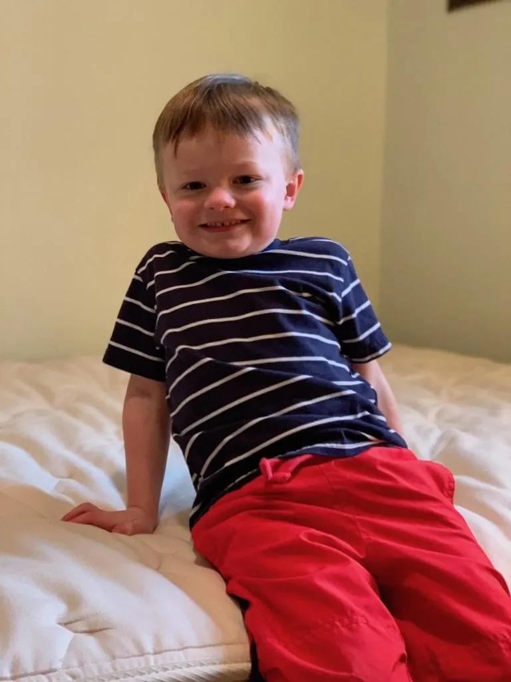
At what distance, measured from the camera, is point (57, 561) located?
2.00ft

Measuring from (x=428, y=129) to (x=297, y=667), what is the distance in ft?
5.00

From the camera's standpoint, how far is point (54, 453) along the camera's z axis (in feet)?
3.09

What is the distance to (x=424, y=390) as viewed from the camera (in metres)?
1.28

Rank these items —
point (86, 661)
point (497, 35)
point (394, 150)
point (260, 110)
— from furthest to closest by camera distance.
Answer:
point (394, 150) → point (497, 35) → point (260, 110) → point (86, 661)

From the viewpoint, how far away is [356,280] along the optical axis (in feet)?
2.81

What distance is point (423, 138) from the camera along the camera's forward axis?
70.3 inches

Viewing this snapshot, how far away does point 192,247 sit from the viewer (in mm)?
797

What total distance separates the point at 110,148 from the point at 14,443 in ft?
2.69

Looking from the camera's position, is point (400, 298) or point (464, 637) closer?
point (464, 637)

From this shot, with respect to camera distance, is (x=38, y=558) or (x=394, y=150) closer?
(x=38, y=558)

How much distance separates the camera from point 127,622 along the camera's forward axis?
54 cm

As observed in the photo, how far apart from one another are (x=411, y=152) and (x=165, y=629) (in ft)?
5.07

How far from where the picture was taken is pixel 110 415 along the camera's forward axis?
115cm

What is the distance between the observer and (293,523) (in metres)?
0.64

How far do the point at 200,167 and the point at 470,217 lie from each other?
1.09m

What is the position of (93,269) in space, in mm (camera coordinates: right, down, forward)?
(-368, -162, 1604)

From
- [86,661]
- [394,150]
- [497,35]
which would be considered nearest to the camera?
[86,661]

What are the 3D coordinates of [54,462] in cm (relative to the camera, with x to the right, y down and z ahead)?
(-26, 16, 92)

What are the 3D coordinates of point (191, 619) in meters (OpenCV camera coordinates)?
(-0.05, 0.22, 0.56)

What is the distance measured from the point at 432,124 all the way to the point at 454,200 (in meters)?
0.20

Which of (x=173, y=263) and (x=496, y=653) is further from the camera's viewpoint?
(x=173, y=263)

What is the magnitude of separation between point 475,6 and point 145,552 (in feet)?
4.80
